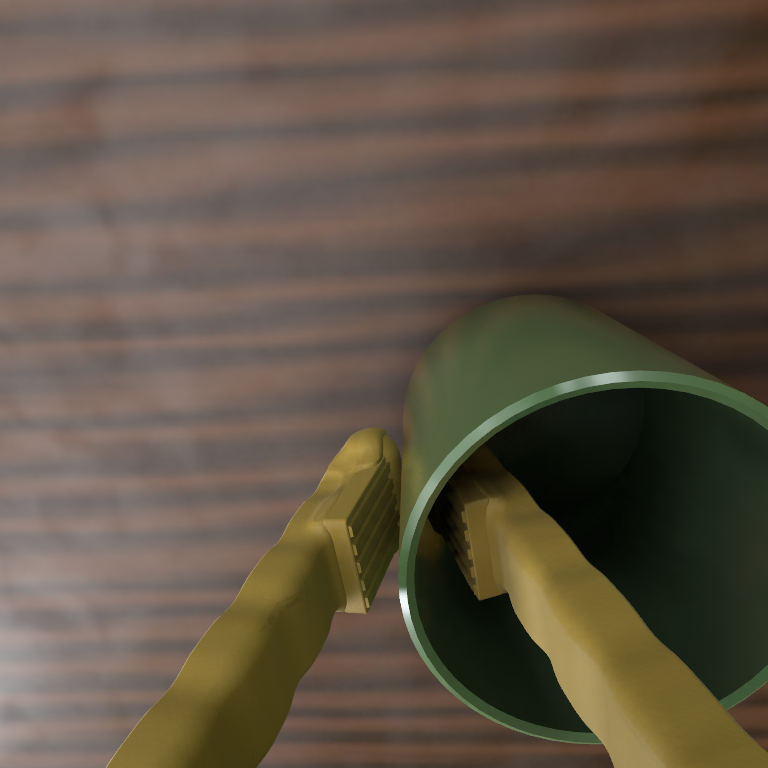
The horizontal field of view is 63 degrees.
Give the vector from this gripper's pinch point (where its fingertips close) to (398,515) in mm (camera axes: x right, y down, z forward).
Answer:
(-5, 9, -10)

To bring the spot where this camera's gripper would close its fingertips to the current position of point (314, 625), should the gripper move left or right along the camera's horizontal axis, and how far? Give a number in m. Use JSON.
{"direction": "left", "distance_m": 0.023}

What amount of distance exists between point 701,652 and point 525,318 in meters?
0.085

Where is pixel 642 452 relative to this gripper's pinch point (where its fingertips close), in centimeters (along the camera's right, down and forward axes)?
(7.2, -0.4, 1.9)

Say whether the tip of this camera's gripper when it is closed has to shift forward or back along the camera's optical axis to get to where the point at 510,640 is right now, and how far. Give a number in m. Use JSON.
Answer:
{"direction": "back", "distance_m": 0.023}

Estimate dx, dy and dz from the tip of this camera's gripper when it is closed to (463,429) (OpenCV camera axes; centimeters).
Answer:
(0.6, -1.7, -6.2)

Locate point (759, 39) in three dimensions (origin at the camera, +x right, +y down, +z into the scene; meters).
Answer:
(0.099, -0.091, 0.165)

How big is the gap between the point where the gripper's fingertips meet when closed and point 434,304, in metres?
0.054

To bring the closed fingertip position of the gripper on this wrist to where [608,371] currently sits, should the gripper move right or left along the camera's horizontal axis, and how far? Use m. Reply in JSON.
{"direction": "right", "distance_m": 0.030}

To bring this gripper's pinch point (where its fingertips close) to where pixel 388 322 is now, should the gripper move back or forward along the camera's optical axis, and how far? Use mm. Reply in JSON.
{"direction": "forward", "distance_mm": 22}

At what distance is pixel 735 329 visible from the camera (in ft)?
0.629

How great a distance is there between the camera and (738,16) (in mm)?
163

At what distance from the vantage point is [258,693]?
10.6cm

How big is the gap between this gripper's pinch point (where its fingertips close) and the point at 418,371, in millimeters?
30

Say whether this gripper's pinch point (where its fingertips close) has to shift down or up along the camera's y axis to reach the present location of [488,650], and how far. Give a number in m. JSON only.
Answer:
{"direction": "down", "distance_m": 0.036}

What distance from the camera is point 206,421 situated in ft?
0.694

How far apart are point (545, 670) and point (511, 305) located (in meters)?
0.093

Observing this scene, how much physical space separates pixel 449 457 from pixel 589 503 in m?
0.111

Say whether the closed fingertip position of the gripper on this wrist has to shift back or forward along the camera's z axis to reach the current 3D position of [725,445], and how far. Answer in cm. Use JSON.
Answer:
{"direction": "back", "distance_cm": 3.0}

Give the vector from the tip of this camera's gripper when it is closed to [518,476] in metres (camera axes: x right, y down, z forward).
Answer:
(0.035, 0.005, 0.027)
